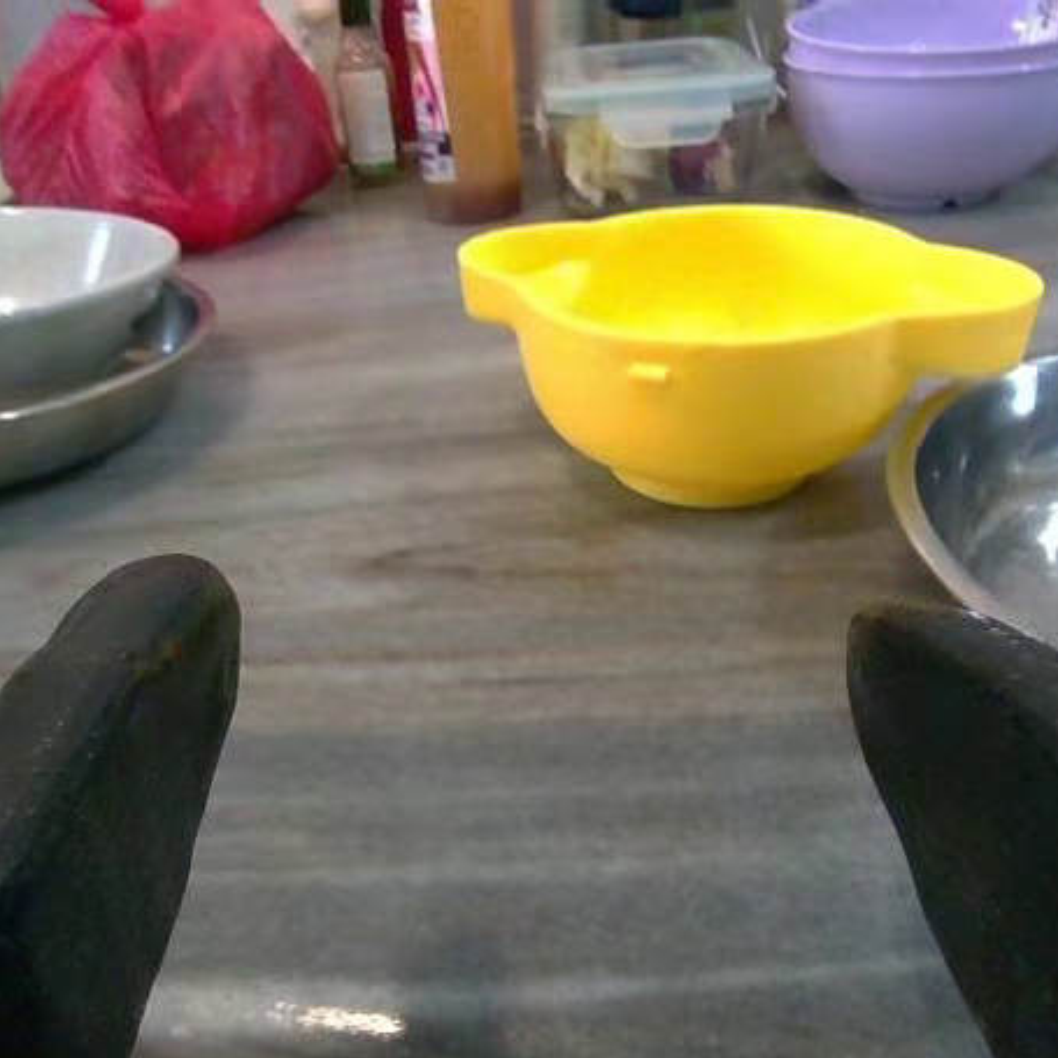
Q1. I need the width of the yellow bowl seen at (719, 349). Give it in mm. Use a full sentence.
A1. The yellow bowl seen at (719, 349) measures 112 mm across.

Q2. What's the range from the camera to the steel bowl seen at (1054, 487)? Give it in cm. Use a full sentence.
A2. From where the picture was taken, the steel bowl seen at (1054, 487) is about 21.9 cm away.

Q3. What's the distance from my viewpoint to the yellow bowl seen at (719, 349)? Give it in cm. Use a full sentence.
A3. The depth of the yellow bowl seen at (719, 349) is 19.6 cm.

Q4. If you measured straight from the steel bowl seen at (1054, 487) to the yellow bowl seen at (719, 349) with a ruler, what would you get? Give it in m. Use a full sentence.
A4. The estimated distance from the yellow bowl seen at (719, 349) to the steel bowl seen at (1054, 487) is 0.092 m.

